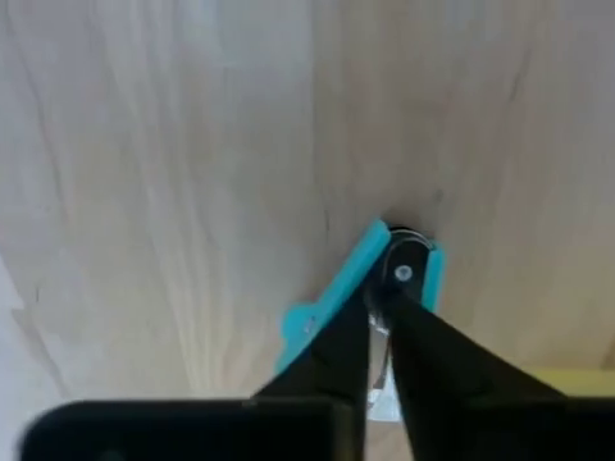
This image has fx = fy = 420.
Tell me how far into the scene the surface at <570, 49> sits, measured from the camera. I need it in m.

0.084

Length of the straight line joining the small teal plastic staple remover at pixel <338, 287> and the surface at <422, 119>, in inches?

1.9

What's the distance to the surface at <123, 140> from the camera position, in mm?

102

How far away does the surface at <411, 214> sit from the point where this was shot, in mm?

105

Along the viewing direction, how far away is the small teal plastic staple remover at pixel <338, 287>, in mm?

112

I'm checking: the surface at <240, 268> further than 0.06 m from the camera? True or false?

true

